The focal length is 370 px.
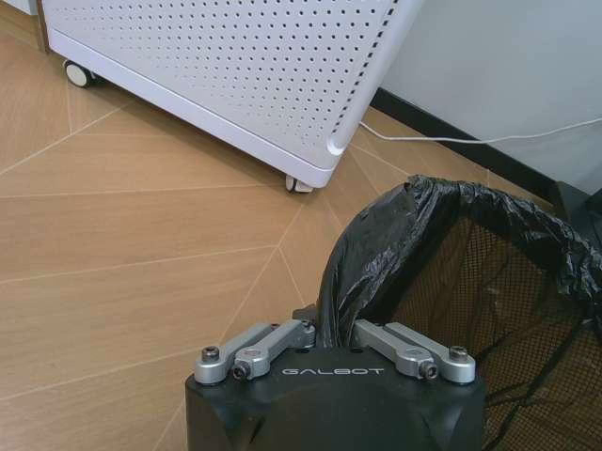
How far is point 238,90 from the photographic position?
579 millimetres

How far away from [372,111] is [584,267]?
2.902 feet

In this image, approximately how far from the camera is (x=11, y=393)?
37.4 centimetres

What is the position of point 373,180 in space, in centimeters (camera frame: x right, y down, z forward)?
(16.0, -11.2, 82.9)

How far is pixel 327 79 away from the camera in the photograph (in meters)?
0.522

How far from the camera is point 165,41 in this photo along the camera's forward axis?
1.865 ft

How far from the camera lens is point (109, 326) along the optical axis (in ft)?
1.468

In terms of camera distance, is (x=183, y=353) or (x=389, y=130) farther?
(x=389, y=130)

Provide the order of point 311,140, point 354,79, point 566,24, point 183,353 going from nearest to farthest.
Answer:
point 183,353 → point 354,79 → point 311,140 → point 566,24

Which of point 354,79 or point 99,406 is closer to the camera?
point 99,406

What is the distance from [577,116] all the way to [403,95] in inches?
16.55

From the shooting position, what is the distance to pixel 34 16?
26.30 inches

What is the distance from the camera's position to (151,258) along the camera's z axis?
1.721 ft

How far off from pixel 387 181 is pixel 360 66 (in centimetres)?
38.3

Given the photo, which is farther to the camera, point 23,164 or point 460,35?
point 460,35

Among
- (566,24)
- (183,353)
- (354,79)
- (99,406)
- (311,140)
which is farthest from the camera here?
(566,24)

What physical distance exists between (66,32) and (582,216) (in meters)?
1.129

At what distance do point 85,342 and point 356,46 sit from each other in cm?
49.6

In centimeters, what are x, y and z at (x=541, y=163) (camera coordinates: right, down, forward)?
(64.7, -18.1, 99.3)

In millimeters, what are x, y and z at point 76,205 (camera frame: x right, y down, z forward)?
(-330, -37, 537)

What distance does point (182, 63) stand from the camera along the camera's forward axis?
22.88 inches

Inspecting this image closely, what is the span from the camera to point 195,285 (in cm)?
52.1

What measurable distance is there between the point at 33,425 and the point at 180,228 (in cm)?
29.7
